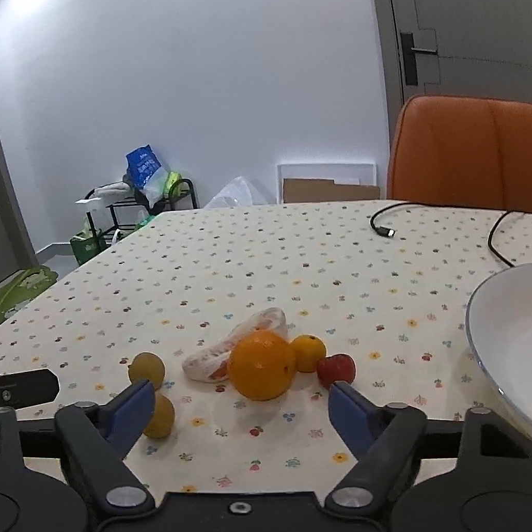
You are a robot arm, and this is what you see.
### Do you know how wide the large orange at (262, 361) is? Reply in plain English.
4.2 centimeters wide.

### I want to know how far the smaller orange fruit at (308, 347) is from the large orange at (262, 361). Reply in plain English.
Somewhere around 3.8 centimeters.

